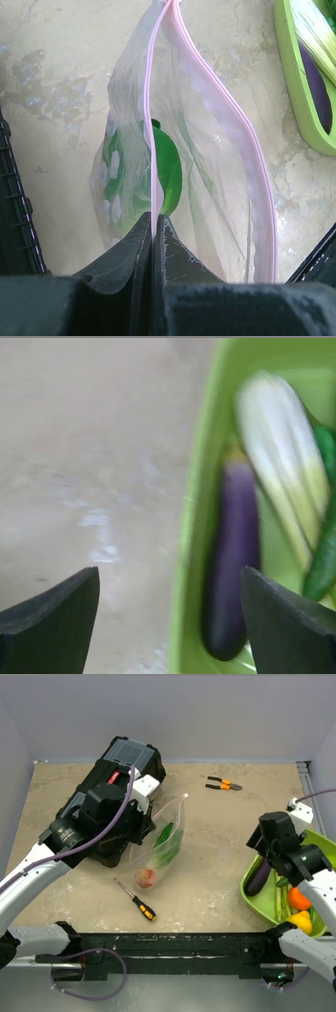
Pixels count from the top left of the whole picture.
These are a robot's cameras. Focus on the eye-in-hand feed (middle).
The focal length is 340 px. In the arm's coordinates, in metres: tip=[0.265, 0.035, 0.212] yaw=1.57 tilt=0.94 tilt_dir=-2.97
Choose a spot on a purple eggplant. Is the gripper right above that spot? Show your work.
Purple eggplant: at (234, 551)
Where the gripper would land: (206, 565)
Offset right in the image: about 0.025 m
Offset up in the image: about 0.012 m
Image right, in the arm's axes = (cos(yaw), sin(yaw)) = (cos(1.57), sin(1.57)) = (0.001, 1.000)
Image up, in the arm's axes = (-sin(yaw), cos(yaw)) = (-1.000, 0.001)
Move = offset right * image right + offset up * image up = 0.025 * (0.001, 1.000) + 0.012 * (-1.000, 0.001) = (-0.012, 0.025) m
Target = tip + move = (0.265, 0.035) + (-0.012, 0.025) = (0.253, 0.060) m
Length of the move = sqrt((-0.012)^2 + 0.025^2) = 0.028 m
Lined up (within 0.02 m)? 0.028 >= 0.02, so no
